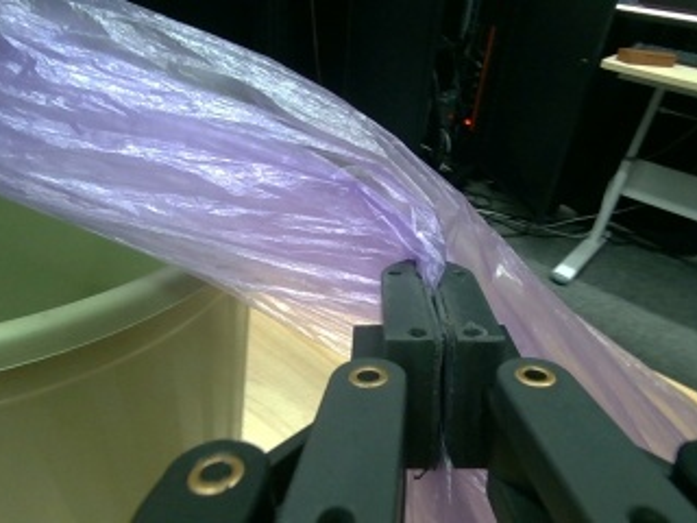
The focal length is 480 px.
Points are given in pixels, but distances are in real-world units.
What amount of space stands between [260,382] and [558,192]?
63.81 inches

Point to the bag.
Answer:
(192, 184)

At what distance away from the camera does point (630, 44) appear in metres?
1.485

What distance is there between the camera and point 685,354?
136.2 cm

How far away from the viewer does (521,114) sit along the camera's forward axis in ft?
5.752

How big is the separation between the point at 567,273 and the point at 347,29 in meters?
1.099

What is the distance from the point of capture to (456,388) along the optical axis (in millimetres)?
76

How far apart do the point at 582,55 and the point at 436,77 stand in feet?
1.662

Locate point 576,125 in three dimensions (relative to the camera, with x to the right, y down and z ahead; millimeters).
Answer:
(747, -447, 1497)

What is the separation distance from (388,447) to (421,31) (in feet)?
5.050

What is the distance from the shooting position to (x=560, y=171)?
5.237ft

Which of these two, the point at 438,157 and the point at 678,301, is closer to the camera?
the point at 678,301

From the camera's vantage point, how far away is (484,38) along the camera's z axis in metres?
1.871

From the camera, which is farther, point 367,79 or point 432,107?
point 432,107

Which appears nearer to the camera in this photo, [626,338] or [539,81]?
[626,338]

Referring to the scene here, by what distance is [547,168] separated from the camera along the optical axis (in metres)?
1.657

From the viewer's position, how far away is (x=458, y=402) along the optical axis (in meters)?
0.076

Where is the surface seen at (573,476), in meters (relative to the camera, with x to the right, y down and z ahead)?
(0.024, 0.023, 0.049)
